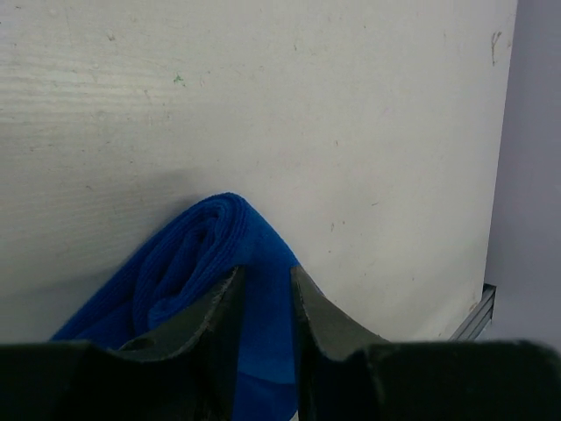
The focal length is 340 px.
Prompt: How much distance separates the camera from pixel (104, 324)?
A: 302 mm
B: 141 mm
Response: B

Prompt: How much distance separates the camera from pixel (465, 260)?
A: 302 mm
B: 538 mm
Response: B

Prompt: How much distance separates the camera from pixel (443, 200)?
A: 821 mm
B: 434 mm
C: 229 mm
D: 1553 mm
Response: B

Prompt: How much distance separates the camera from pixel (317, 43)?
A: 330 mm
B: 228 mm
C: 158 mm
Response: B

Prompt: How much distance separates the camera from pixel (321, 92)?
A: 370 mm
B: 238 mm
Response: B

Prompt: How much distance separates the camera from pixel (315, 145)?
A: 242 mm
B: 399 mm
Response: A

